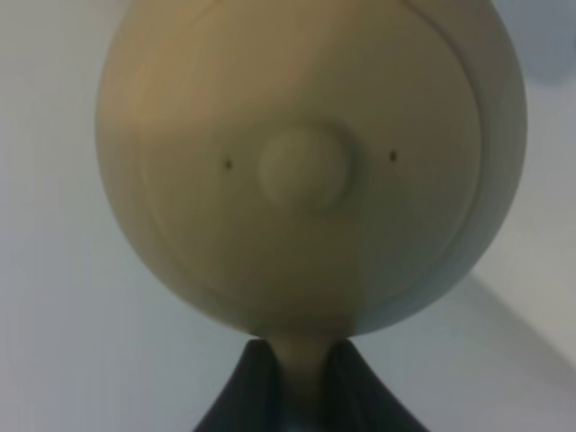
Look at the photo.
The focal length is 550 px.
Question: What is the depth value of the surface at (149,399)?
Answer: Approx. 34.8 centimetres.

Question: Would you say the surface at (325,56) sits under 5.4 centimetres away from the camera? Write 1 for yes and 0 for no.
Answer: 0

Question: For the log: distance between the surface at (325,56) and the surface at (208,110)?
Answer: Approx. 2.1 centimetres.

